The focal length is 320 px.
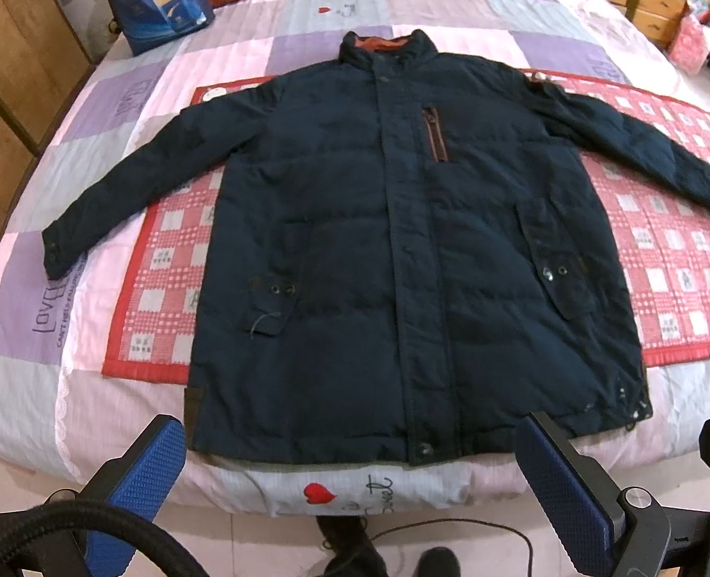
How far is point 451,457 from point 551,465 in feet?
0.937

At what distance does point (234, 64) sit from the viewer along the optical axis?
675 millimetres

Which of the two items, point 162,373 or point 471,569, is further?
point 471,569

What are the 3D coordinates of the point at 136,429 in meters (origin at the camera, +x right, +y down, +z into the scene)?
(-0.288, 0.186, 0.342)

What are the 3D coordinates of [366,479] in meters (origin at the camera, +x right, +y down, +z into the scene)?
(0.014, 0.210, 0.325)

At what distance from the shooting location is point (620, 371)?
1.043 feet

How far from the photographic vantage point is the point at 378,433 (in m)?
0.333

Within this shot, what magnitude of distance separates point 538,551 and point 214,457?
0.889 m

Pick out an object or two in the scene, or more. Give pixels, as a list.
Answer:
- large navy padded jacket (379,239)

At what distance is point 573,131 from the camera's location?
1.600 feet

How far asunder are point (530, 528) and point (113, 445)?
0.963 m

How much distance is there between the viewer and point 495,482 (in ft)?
1.030

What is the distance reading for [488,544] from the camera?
628mm

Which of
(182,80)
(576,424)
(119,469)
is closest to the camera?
(119,469)

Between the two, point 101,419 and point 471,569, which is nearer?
point 101,419

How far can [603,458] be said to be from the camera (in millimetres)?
292

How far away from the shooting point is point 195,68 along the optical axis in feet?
2.242

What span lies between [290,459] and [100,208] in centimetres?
54.1
